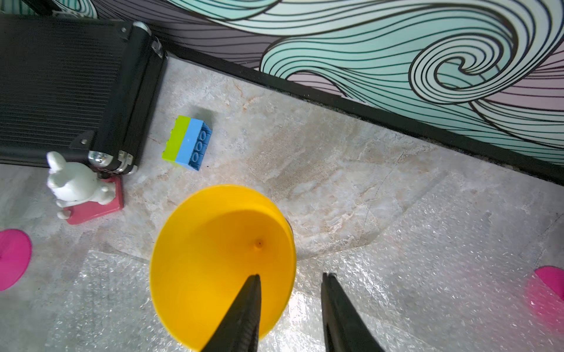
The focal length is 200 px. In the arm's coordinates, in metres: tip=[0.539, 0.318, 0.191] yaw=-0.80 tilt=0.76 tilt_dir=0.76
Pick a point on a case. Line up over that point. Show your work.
Case: at (60, 85)
Going straight down, the gripper lands at: (286, 256)
Gap right in the picture ~ -0.299 m
Gap up in the picture ~ 0.197 m
Picture right, in the arm's axes = (cos(yaw), sin(yaw)) = (cos(-0.80), sin(-0.80)) = (0.697, -0.717)
Picture up, in the arm's axes = (-sin(yaw), cos(yaw)) = (0.717, 0.697)
Move = gap right * picture right + gap up * picture up = -0.299 * (0.697, -0.717) + 0.197 * (0.717, 0.697) = (-0.067, 0.352) m
Goal = tip + move = (0.539, 0.318) + (-0.067, 0.352) = (0.472, 0.670) m
Distance to move = sqrt((-0.067)**2 + 0.352**2) = 0.358 m
Lined up before the move (within 0.02 m)? 0.358 >= 0.02, so no
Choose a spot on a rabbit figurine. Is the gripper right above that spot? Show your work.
Rabbit figurine: at (73, 182)
Going straight down, the gripper lands at: (286, 256)
Gap right in the picture ~ -0.235 m
Gap up in the picture ~ 0.072 m
Picture right, in the arm's axes = (cos(yaw), sin(yaw)) = (cos(-0.80), sin(-0.80)) = (0.697, -0.717)
Picture up, in the arm's axes = (-sin(yaw), cos(yaw)) = (0.717, 0.697)
Move = gap right * picture right + gap up * picture up = -0.235 * (0.697, -0.717) + 0.072 * (0.717, 0.697) = (-0.112, 0.219) m
Goal = tip + move = (0.539, 0.318) + (-0.112, 0.219) = (0.427, 0.537) m
Distance to move = sqrt((-0.112)**2 + 0.219**2) = 0.246 m
Lined up (within 0.02 m)? 0.246 >= 0.02, so no
